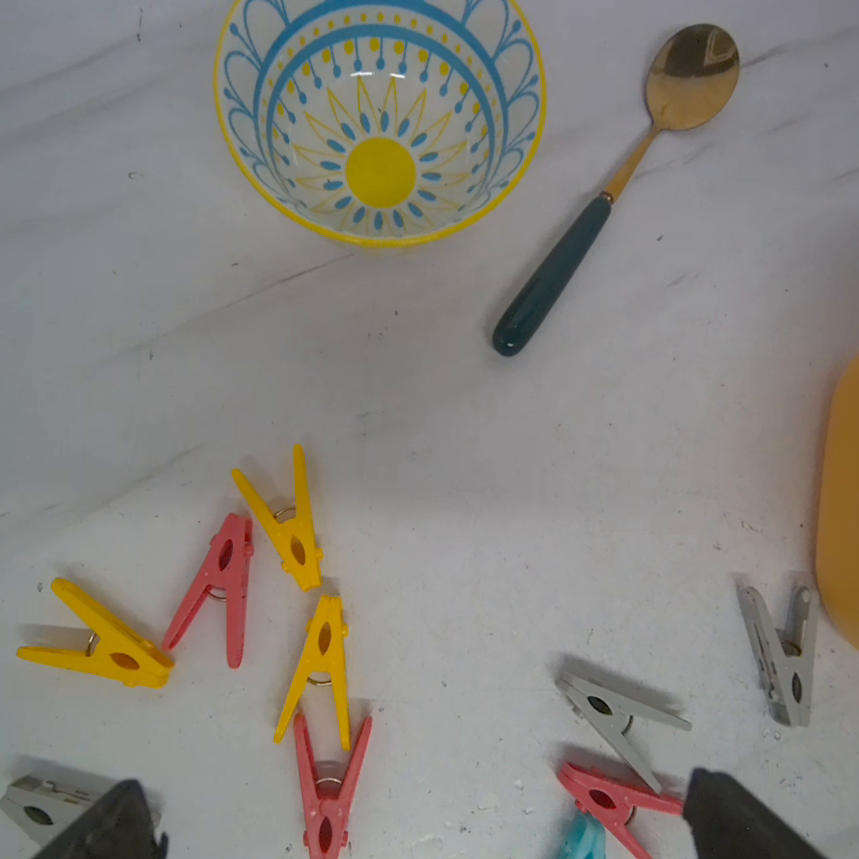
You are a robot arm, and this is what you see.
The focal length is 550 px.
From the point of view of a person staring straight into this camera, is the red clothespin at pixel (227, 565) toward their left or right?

right

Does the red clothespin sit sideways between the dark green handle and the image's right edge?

no

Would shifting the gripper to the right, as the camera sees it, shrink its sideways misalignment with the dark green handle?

yes

